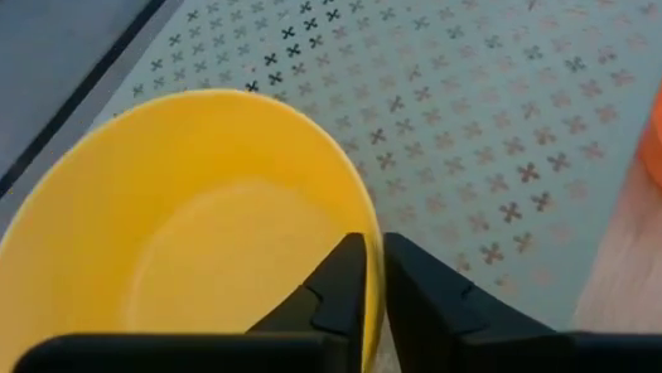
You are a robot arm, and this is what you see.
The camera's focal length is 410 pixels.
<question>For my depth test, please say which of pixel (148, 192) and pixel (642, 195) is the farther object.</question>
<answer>pixel (642, 195)</answer>
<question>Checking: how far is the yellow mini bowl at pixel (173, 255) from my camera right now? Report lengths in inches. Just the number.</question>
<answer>6.1</answer>
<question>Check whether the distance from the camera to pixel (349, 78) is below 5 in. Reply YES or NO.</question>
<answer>NO.</answer>
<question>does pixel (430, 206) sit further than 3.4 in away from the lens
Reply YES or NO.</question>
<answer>YES.</answer>
